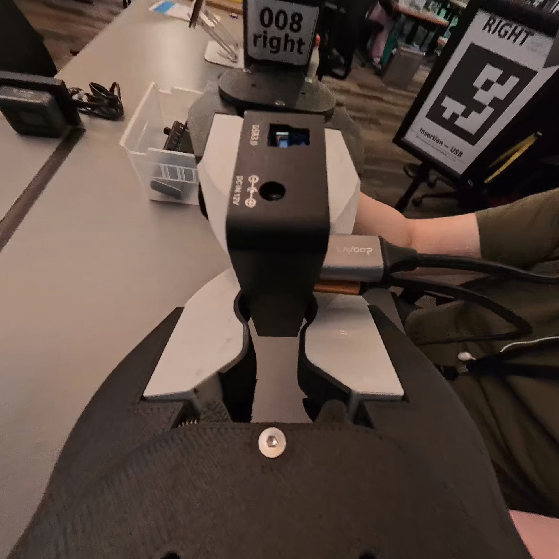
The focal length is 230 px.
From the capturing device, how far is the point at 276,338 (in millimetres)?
326

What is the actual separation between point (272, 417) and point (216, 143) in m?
0.28

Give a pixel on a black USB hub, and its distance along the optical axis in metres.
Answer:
(278, 230), 0.053 metres

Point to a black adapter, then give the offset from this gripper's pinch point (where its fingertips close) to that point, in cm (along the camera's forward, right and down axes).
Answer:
(33, 106), offset (25.7, -42.1, -28.7)

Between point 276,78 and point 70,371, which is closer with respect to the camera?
point 276,78

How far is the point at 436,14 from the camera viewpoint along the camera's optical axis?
123.34 inches

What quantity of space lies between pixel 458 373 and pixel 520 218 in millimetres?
241

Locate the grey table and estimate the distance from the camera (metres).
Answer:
(75,257), 0.329 metres

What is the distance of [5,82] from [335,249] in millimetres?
677

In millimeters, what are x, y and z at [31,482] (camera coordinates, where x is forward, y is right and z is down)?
(208, -220, 180)

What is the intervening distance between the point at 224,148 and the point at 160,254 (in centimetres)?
29.3

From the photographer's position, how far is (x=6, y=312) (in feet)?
0.90

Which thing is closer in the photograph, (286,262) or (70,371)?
(286,262)

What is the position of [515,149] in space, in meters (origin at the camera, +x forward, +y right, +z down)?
(1.317, 1.326, -0.730)

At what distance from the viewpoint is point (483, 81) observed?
0.53m

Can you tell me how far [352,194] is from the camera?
0.11 metres

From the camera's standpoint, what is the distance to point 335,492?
1.70 inches

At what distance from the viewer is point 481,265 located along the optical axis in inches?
3.57

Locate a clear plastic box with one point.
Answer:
(160,151)

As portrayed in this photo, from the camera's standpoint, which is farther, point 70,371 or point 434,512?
point 70,371

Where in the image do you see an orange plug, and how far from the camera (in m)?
(335, 287), 0.085 m

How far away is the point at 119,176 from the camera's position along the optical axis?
42.8 centimetres

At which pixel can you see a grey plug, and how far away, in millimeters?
(353, 257), 76 millimeters
